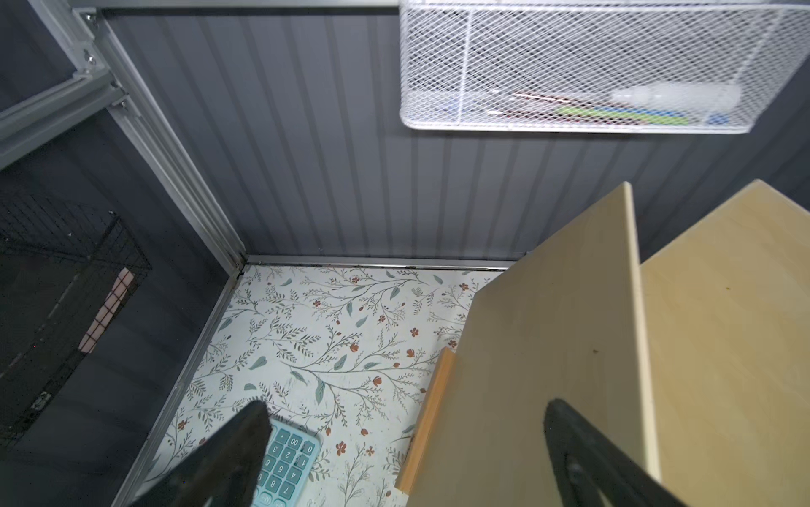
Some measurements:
1. gripper-frame offset to the calculator? Reply in plain English.
The hand-frame displacement from the fingertips to the calculator is 6.5 inches left, 13.6 inches down and 7.6 inches forward.
2. gripper-frame offset to the thin plywood board at x=487, y=469? Reply in plain English.
The hand-frame displacement from the fingertips to the thin plywood board at x=487, y=469 is 3.0 inches right, 7.7 inches down and 3.4 inches forward.
